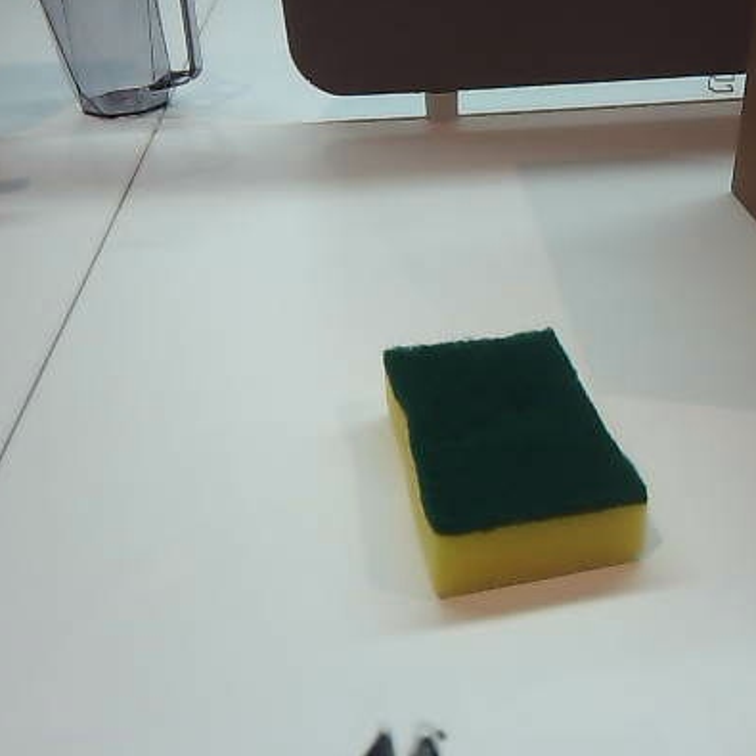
Width-wise, the yellow sponge @ (513,460) comes in at 7 centimetres.
The camera is separated from the yellow sponge @ (513,460) by 28 centimetres.
